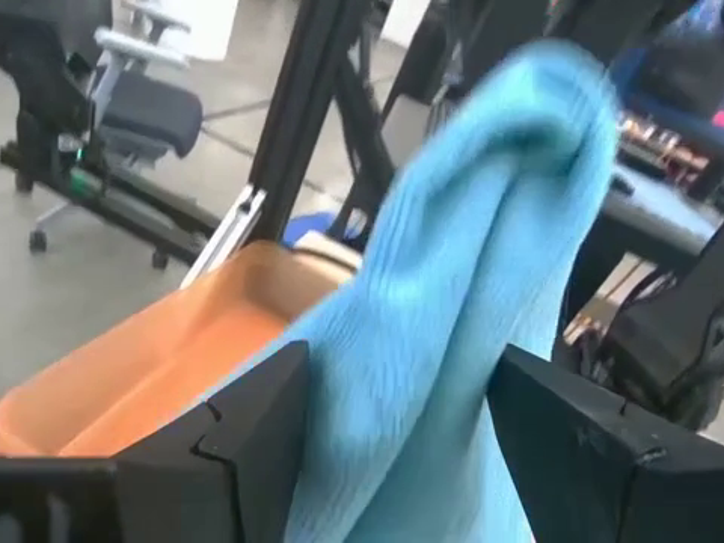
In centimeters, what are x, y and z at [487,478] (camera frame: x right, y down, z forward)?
(2.8, 4.7, 11.1)

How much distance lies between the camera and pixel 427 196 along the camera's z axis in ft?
0.31

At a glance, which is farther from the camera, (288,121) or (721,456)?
(288,121)

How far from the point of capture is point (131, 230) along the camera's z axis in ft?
1.52

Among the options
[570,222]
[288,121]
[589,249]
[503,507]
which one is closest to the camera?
[570,222]

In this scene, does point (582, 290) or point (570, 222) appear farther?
point (582, 290)

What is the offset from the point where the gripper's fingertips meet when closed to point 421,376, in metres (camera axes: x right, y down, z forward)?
(0.003, 0.001, -0.014)

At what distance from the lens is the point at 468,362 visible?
0.323ft

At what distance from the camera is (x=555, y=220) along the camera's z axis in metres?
0.10

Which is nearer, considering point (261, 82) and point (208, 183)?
point (208, 183)

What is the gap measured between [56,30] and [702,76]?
81.6 centimetres

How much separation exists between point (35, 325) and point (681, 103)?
5.197 feet

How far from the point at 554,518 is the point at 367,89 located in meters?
0.33

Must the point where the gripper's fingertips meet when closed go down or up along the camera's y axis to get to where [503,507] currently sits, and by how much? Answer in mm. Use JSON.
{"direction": "down", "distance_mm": 36}

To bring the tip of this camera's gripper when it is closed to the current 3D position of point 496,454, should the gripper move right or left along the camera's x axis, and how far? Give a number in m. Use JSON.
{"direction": "right", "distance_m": 0.022}

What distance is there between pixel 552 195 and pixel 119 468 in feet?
0.28

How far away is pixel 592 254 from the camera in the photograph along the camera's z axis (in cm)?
73.9

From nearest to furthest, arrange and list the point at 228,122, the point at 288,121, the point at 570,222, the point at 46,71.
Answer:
the point at 570,222, the point at 288,121, the point at 46,71, the point at 228,122

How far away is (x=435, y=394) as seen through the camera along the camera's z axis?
10.0 cm

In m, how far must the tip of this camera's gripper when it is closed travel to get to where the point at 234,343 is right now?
0.32

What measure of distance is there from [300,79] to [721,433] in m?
2.72

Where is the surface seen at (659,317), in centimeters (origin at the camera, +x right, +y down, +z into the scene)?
(23.0, 3.5, 38.0)

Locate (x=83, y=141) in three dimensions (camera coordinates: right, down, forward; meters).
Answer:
(-0.272, -0.128, 0.472)

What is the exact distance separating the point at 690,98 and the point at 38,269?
1.73 metres

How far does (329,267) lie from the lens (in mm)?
531

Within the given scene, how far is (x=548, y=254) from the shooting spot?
0.311 feet

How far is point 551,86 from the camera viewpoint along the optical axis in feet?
0.31
